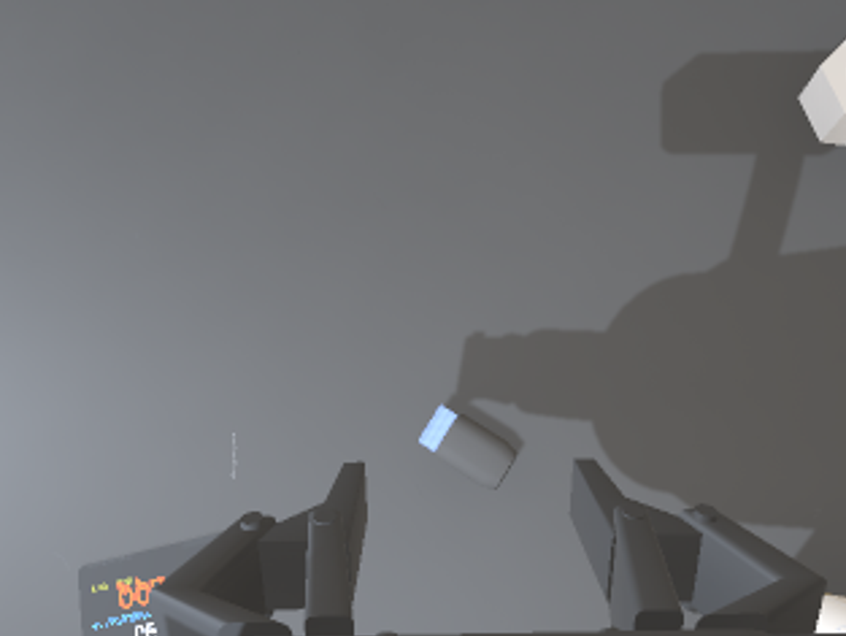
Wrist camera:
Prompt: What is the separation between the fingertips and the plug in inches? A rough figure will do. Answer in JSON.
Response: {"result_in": 3}

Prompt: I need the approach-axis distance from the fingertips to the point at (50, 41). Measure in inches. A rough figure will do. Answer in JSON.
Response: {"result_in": 10}

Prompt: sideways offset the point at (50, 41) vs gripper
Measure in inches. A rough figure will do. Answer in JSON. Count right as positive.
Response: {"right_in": -9}

